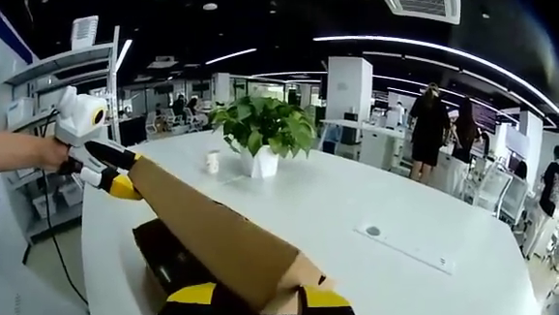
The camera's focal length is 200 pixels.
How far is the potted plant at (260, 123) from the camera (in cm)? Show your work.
True size ≈ 23.2 cm
Endpoints: (244, 96), (280, 156)
Size in pixels = √((280 - 244)² + (156 - 96)²) = 70 px
Depth = focal length · true size / size in pixels = 200 · 23.2 / 70 = 66.3 cm
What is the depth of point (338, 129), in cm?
422.8
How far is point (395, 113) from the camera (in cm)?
425.3
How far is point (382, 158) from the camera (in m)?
2.724
